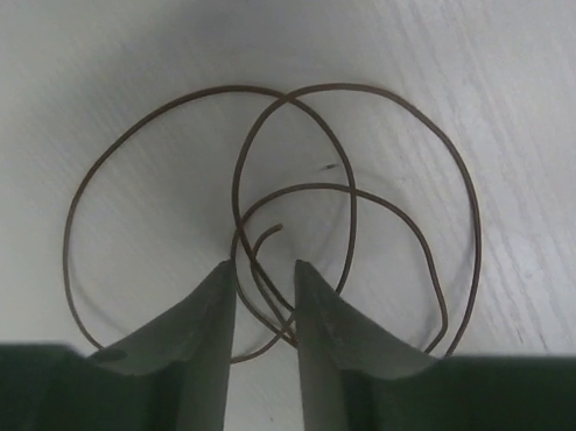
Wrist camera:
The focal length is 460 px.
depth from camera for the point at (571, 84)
133mm
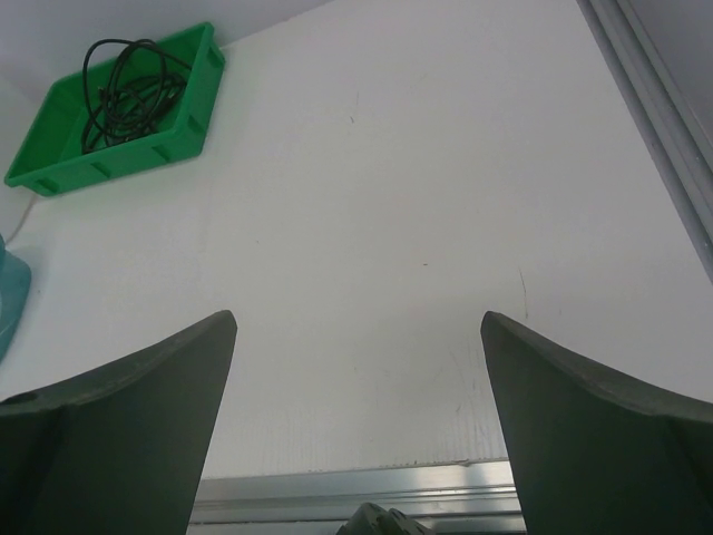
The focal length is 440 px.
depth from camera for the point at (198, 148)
665mm
